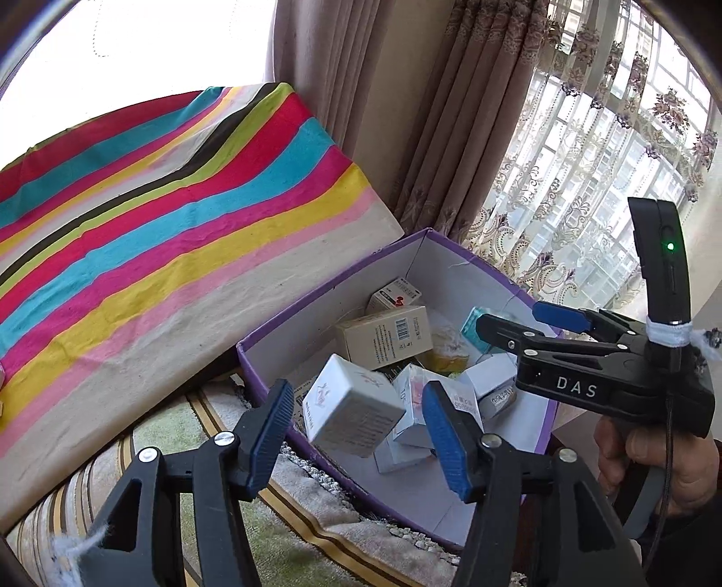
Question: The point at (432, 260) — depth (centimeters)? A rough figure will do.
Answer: That's 38 cm.

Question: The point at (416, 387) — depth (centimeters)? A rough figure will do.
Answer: That's 24 cm.

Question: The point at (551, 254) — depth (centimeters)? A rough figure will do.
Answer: That's 80 cm.

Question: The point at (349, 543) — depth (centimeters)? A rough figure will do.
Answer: That's 10 cm.

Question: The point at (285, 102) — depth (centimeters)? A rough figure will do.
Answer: That's 35 cm.

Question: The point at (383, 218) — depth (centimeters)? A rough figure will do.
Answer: That's 35 cm.

